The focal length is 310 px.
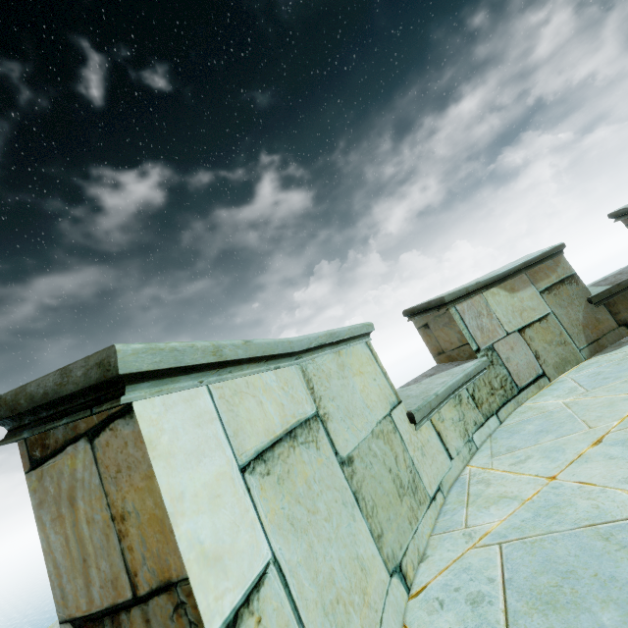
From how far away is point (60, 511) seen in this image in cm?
95

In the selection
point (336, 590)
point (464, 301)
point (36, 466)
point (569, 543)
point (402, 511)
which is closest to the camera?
point (36, 466)

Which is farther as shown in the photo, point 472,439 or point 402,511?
point 472,439

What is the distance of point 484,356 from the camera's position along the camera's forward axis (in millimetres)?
3527

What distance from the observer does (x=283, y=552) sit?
40.6 inches

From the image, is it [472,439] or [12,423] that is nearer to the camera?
[12,423]

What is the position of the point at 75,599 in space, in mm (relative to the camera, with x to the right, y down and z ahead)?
(-691, 824, 908)

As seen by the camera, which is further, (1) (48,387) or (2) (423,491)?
(2) (423,491)

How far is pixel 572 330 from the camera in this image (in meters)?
3.97

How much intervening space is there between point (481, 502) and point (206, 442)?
1955 mm

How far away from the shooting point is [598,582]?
1.19m

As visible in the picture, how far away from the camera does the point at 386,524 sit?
171 cm

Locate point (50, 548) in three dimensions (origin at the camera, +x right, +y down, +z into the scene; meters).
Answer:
(-0.81, 0.72, 0.96)

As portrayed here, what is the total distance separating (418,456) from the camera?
2324mm

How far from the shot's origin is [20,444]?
105cm

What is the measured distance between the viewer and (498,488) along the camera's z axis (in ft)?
6.92

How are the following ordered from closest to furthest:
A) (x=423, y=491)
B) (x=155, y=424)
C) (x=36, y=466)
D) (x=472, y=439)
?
(x=155, y=424), (x=36, y=466), (x=423, y=491), (x=472, y=439)

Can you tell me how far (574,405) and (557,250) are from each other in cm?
240

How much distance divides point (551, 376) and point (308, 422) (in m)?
3.58

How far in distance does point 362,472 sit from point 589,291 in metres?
4.28

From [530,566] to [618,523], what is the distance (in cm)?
44

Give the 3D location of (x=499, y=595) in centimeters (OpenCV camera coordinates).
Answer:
(79, 120, 133)

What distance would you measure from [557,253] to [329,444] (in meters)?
4.41
